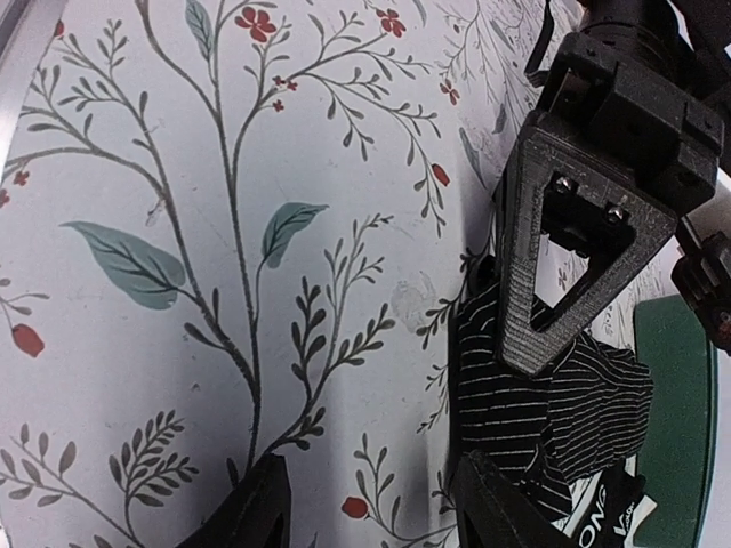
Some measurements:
Relative to the fingertips, is the green divided tray at column 679, row 450 or the striped fabric at column 521, row 427 nearer?
The striped fabric
